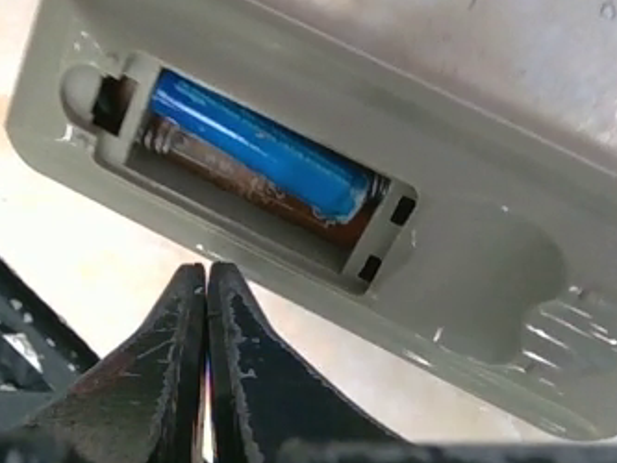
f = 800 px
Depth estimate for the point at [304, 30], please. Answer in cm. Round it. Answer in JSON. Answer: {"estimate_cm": 14}
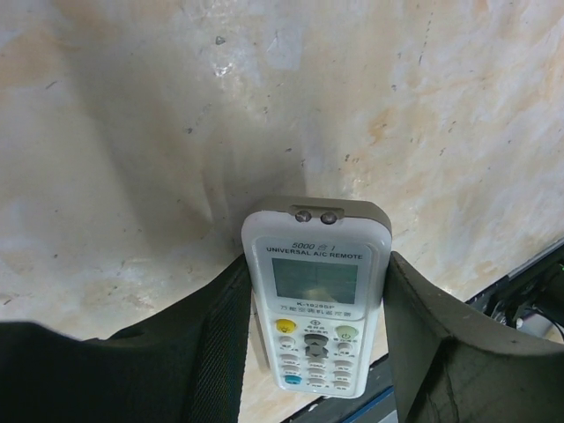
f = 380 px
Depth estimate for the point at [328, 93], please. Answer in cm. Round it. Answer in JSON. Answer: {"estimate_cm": 13}
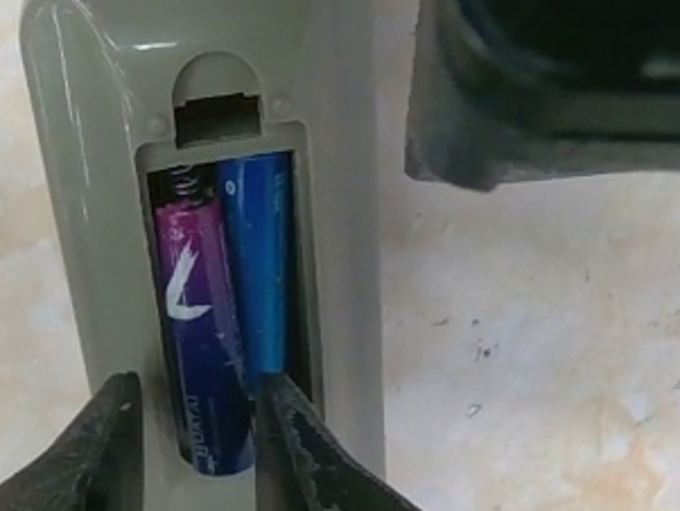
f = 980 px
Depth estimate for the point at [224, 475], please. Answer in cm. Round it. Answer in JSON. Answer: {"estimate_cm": 15}
